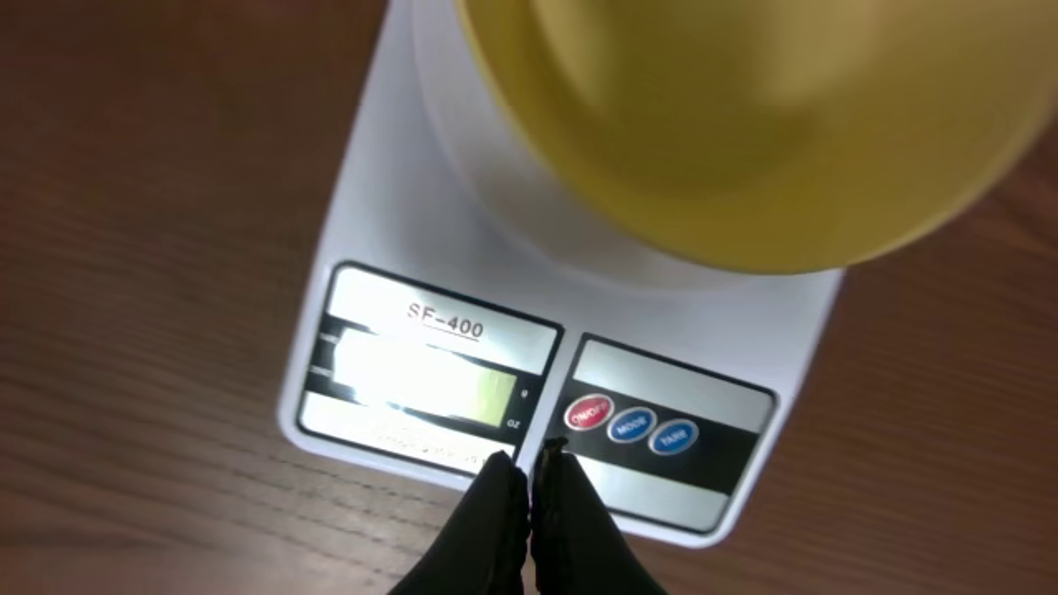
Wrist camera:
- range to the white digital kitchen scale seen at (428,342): 156 millimetres
